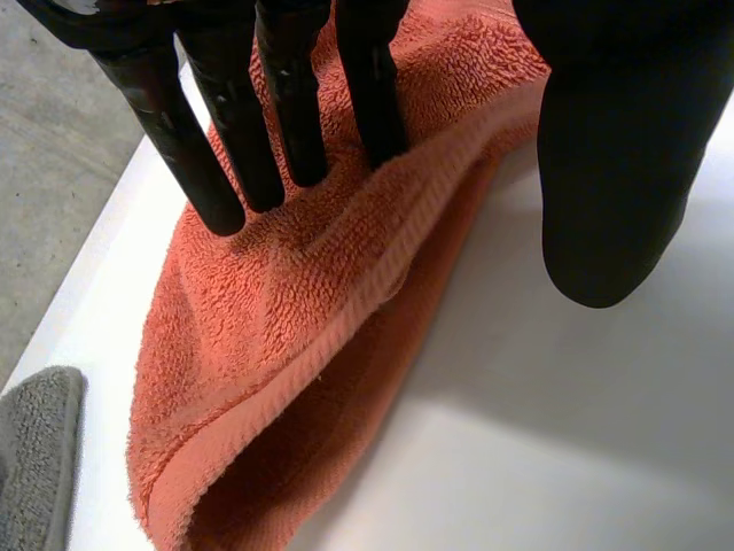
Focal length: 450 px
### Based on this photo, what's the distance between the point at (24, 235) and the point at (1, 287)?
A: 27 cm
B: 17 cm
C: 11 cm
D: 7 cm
D: 7 cm

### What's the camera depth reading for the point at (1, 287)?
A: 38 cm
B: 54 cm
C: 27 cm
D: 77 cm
B: 54 cm

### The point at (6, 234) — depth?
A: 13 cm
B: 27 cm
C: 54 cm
C: 54 cm

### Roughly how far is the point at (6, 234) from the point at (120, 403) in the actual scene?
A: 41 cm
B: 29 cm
A: 41 cm

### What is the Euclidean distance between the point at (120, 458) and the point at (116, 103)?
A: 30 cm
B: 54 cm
B: 54 cm

